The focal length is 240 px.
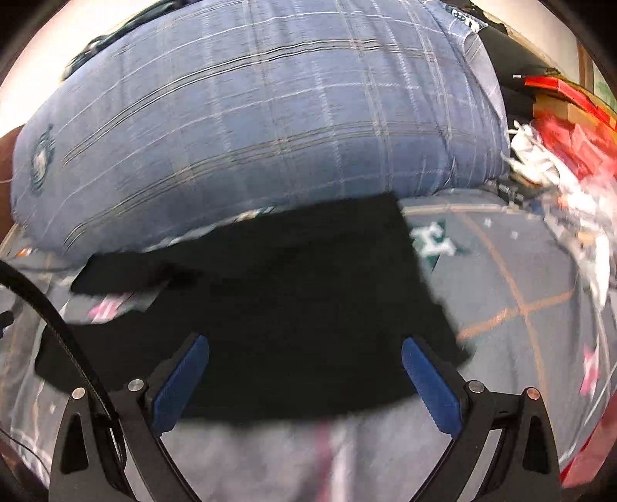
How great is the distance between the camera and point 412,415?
0.12 metres

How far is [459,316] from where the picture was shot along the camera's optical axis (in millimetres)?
150

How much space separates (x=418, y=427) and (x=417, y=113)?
0.42 metres

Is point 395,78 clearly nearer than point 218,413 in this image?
No

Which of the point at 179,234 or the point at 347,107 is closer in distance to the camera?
the point at 347,107

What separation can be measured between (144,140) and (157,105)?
0.06m

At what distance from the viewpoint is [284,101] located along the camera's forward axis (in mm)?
289

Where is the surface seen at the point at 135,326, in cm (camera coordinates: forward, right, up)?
(19.4, -17.4, -6.2)

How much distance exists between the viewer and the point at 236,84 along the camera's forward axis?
0.881ft

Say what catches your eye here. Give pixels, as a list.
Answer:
- black cable [50,320]
- pants [300,301]

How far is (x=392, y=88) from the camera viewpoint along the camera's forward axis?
0.28m

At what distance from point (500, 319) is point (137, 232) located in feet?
1.76

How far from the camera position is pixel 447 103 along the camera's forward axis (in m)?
0.29

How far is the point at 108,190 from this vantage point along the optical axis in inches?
12.13

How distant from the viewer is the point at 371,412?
0.401 feet

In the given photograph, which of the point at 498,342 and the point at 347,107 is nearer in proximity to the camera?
the point at 498,342

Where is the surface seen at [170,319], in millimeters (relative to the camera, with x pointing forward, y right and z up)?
(193, -126, -50)

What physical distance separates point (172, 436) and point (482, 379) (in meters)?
0.22
